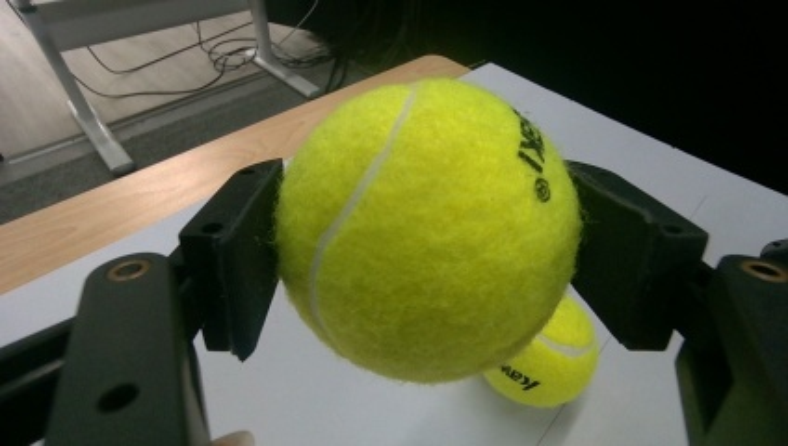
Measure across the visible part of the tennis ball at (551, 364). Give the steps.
Real size: about 5.7 cm
Opposite edges: (514, 401), (592, 326)
Apparent size = sqrt((592 - 514)^2 + (401 - 326)^2) = 108 px
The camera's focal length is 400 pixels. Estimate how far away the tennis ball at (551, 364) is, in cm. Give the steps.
Distance = focal length * real size / apparent size = 400 * 5.7 / 108 = 21.1 cm
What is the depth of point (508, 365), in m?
0.208
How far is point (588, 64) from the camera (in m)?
1.095
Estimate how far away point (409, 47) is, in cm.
147.7
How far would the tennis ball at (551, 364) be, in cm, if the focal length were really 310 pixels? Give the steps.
Distance = focal length * real size / apparent size = 310 * 5.7 / 108 = 16.4 cm
